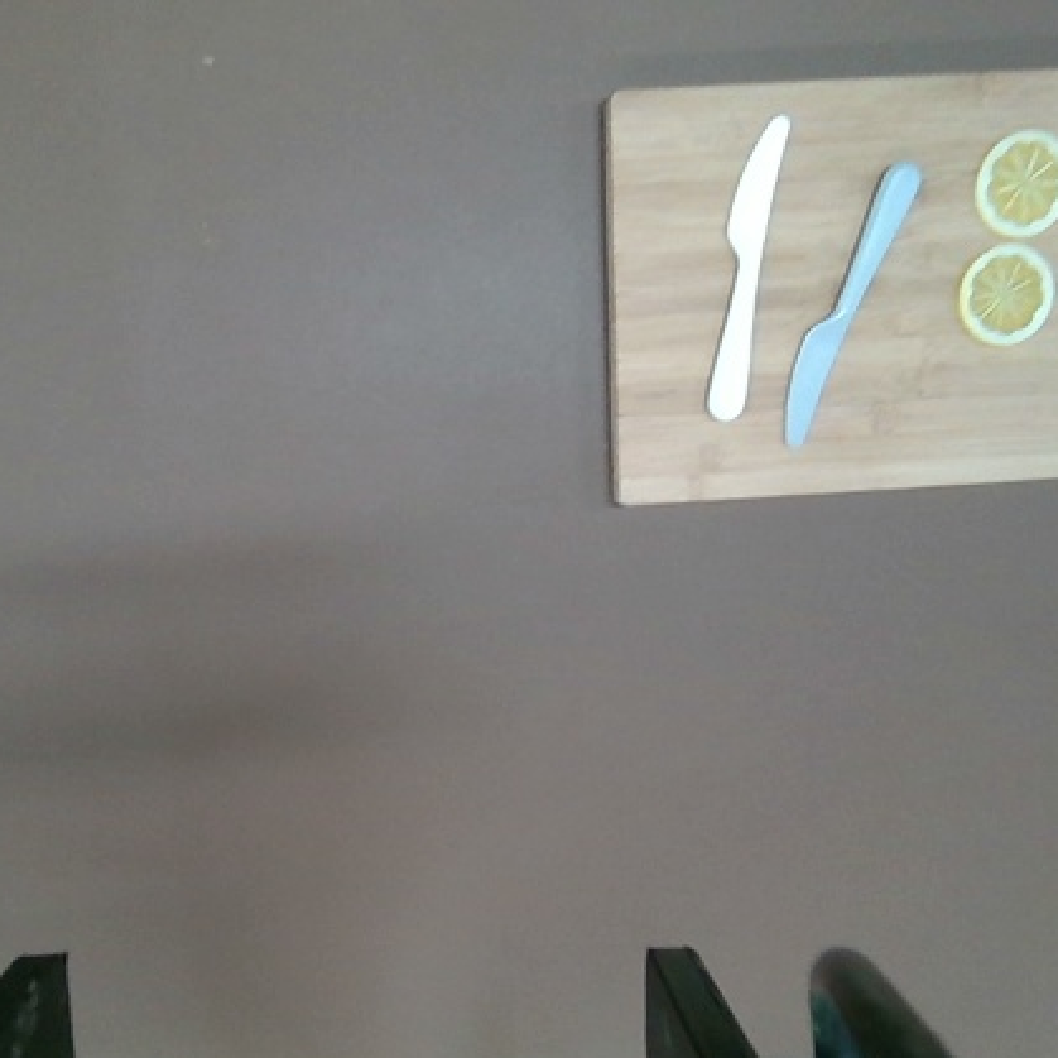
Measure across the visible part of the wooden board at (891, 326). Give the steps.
Physical size ≈ 23.9 cm
Endpoints: (879, 80), (900, 486)
Size in the image = √((900 − 879)² + (486 − 80)²) = 407 px
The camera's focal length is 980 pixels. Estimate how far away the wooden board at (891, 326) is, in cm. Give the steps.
Distance = focal length × physical size ÷ size in the image = 980 × 23.9 ÷ 407 = 57.5 cm
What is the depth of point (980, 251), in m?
0.59
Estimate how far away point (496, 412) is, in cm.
59.9
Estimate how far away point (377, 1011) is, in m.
0.68
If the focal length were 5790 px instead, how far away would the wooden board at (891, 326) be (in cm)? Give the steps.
Distance = focal length × physical size ÷ size in the image = 5790 × 23.9 ÷ 407 = 340.0 cm
